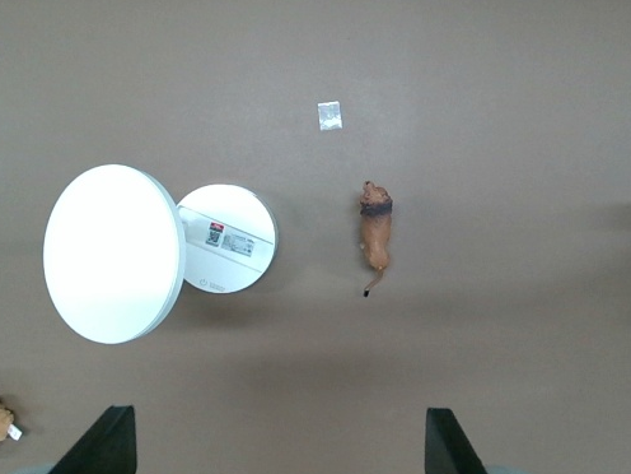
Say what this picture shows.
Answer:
It shows a gripper's view of a plain surface with a white two-disc device, a small brown animal-like figure and a little silvery square on it.
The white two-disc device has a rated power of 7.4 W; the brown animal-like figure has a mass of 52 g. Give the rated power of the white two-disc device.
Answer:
7.4 W
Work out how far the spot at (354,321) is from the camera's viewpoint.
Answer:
565mm
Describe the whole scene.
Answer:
A plain grey-brown surface holds a white device made of two round discs, one overlapping the other, with labels on the smaller disc. To the right are a small silvery square and a brown animal-like figure with a dark band and a thin, dark-tipped tail. Two dark gripper fingers show at the bottom, and part of another brown object with a white tag is at the left edge.
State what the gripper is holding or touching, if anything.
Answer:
The gripper isn't holding anything.
